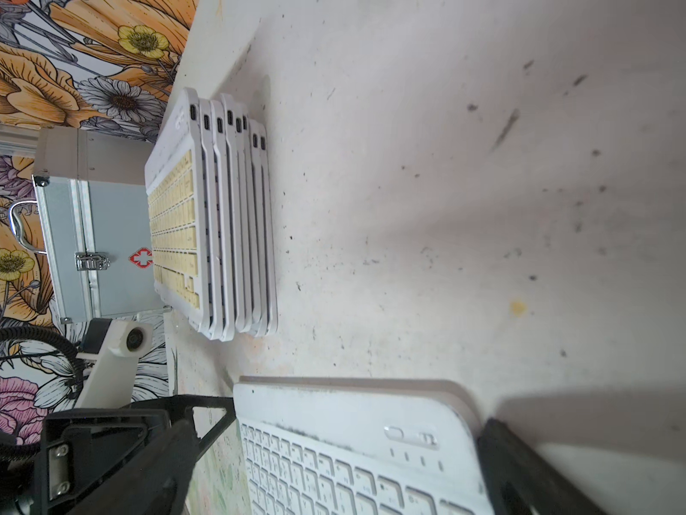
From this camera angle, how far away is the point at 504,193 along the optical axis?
93 millimetres

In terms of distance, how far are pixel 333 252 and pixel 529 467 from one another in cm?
11.4

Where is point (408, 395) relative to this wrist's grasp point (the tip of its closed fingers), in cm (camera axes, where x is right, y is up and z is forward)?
(3.0, -0.1, 2.9)

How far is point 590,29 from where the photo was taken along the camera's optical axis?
77mm

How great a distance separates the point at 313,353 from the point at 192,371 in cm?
36.9

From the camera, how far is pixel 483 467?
90mm

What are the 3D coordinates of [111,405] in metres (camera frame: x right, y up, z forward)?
(-0.210, -0.125, 0.250)

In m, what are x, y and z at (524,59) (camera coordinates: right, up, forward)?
(0.053, 0.054, 0.088)

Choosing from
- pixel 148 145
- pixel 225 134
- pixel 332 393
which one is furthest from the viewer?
pixel 148 145

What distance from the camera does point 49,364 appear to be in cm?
56.1

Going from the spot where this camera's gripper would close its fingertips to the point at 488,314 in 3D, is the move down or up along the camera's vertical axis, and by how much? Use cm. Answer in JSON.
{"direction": "up", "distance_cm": 3.6}

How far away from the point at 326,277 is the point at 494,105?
10.7 cm

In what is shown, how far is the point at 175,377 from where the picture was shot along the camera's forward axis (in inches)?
22.25

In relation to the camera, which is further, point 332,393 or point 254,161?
point 254,161

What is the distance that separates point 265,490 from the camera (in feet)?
0.789

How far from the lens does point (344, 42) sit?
145 millimetres

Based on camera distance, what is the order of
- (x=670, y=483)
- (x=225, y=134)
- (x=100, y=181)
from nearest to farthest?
1. (x=670, y=483)
2. (x=225, y=134)
3. (x=100, y=181)

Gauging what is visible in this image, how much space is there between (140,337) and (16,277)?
20.14 inches

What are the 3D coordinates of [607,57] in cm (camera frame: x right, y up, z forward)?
(6.5, 4.6, 7.5)

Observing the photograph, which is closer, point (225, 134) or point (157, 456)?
point (157, 456)

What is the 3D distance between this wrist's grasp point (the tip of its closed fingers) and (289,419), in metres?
0.125

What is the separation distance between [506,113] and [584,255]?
0.045 meters

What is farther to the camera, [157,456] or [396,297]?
[396,297]

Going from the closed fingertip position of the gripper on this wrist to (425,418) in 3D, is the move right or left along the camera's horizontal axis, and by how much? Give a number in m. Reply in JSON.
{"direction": "right", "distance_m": 0.035}

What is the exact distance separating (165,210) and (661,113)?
303 mm

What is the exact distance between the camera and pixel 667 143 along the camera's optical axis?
0.222 feet

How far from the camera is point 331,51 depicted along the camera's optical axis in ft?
0.499
